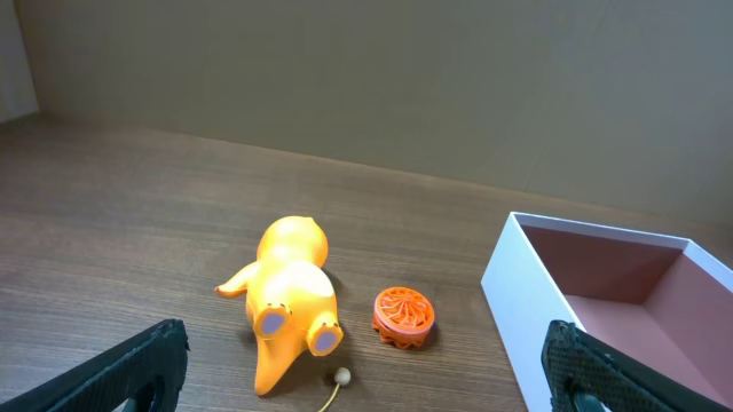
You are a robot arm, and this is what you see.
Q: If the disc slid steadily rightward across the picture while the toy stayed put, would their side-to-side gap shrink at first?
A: No
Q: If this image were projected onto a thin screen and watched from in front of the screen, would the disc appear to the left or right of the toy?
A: Right
